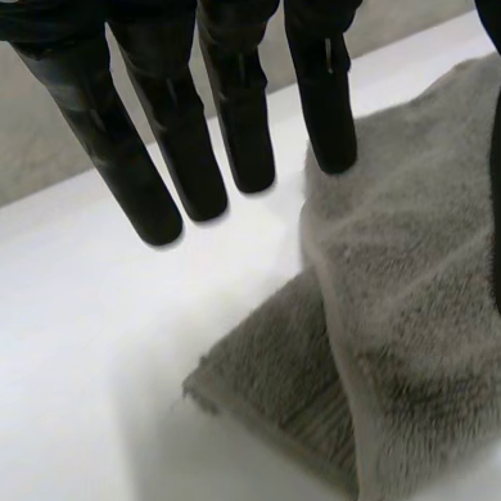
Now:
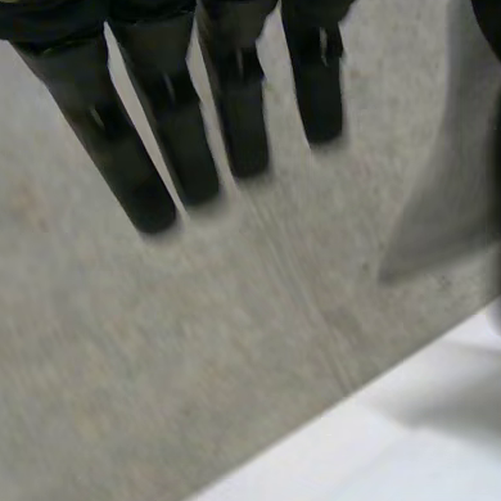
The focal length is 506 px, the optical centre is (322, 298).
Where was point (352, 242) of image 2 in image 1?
out of view
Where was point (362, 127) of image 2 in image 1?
out of view
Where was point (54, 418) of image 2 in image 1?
out of view
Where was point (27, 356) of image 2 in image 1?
out of view
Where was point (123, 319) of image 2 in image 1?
out of view
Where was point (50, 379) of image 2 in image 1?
out of view
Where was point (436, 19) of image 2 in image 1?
out of view
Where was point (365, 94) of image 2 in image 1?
out of view
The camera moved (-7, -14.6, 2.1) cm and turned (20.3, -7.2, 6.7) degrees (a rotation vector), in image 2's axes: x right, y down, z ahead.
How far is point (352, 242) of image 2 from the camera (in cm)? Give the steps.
Match in image 1: out of view, so can't triangulate
Estimated depth ≈ 71.1 cm
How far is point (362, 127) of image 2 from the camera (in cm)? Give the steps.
Match in image 1: out of view, so can't triangulate
Estimated depth ≈ 70.8 cm
